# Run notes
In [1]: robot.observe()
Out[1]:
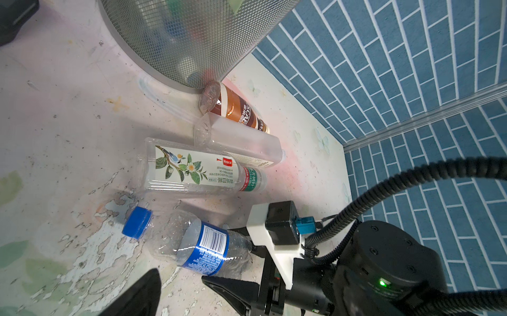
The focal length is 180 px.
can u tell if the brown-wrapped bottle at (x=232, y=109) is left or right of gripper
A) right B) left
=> B)
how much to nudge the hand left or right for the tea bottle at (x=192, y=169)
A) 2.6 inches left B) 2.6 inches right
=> A)
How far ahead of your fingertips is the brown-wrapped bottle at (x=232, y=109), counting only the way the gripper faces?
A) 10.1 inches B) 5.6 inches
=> A)
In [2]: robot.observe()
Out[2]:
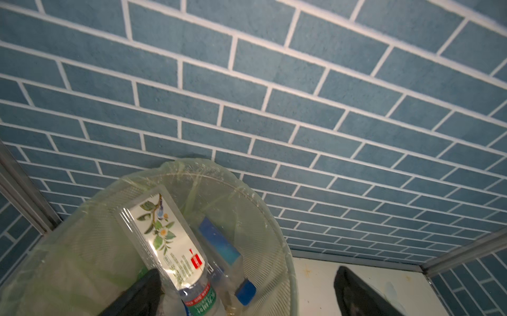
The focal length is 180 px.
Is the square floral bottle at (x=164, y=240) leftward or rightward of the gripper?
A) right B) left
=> B)
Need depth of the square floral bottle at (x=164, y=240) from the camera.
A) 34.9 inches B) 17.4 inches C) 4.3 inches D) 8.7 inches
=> D)
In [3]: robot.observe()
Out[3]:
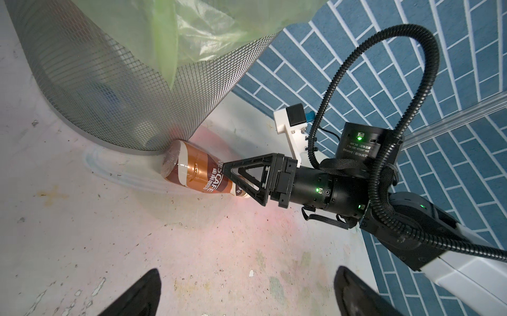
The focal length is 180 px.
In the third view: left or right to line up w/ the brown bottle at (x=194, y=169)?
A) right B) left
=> B)
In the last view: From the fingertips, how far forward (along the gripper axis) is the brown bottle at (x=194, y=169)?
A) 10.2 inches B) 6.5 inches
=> B)
